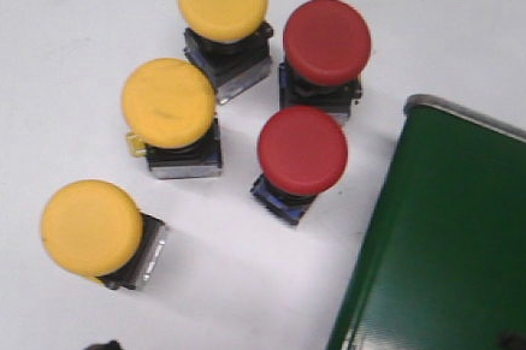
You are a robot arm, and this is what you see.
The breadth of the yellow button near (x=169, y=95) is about 3.7 cm.
